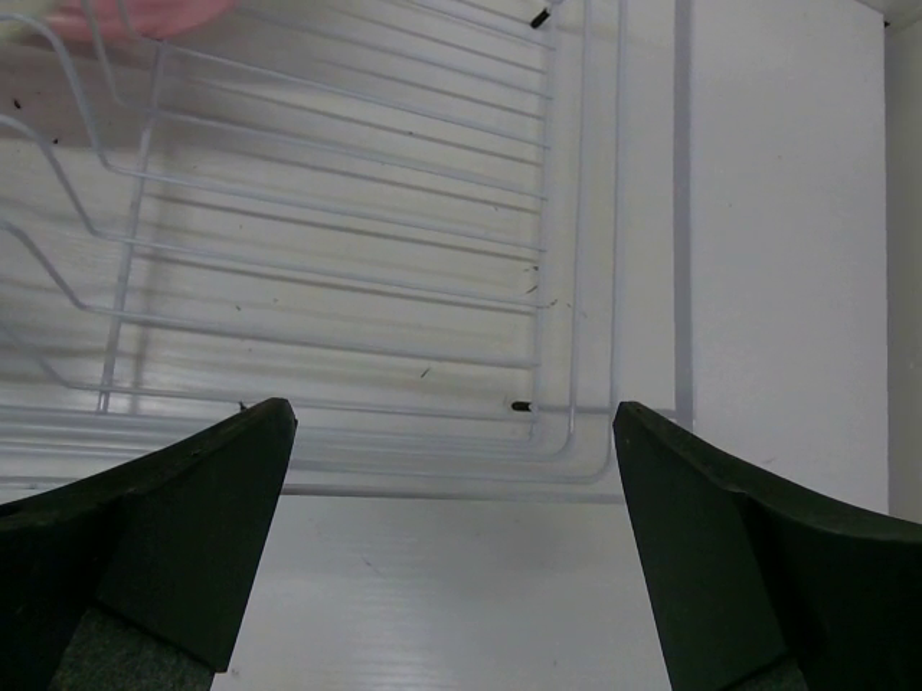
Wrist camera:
- if the hand moves 27 centimetres straight ahead, does it still fall short of the dish rack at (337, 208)
Return JSON.
- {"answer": false}
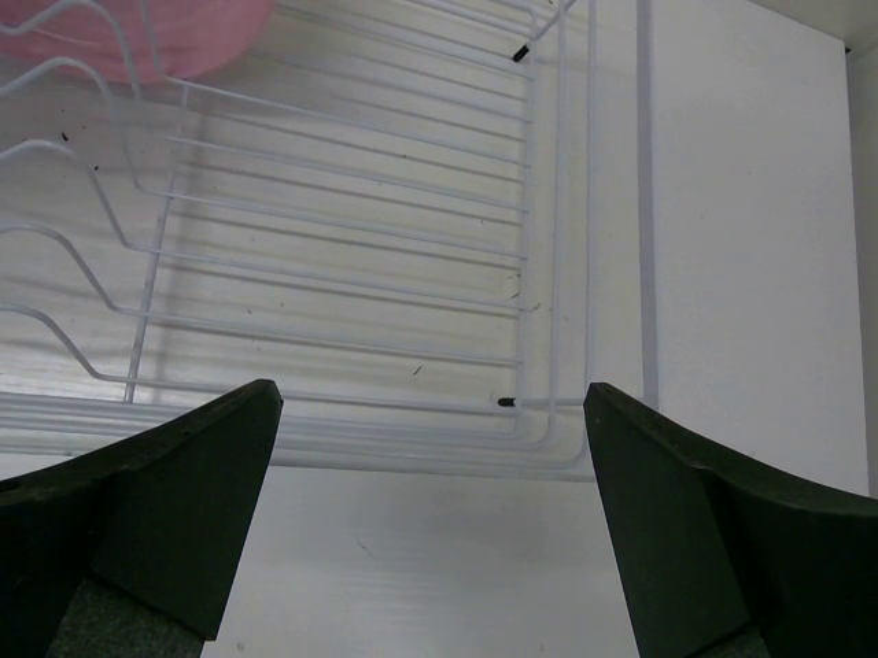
- if the hand moves 30 centimetres straight ahead, does it still fall short of the dish rack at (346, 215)
Return JSON.
- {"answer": false}
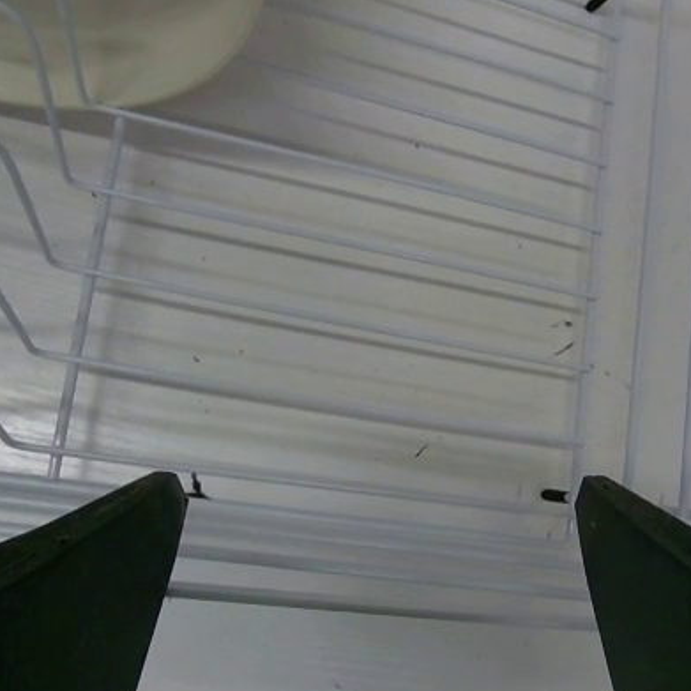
- if the hand moves 5 centimetres straight ahead, does it still fall short of the dish rack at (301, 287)
Return JSON.
- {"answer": true}
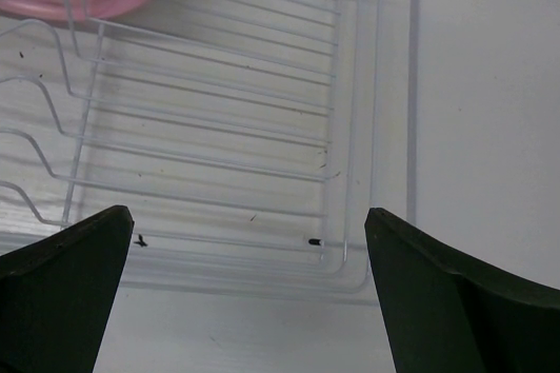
- if the hand moves 9 centimetres straight ahead, does it still fall short of the dish rack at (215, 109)
Return JSON.
- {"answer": true}
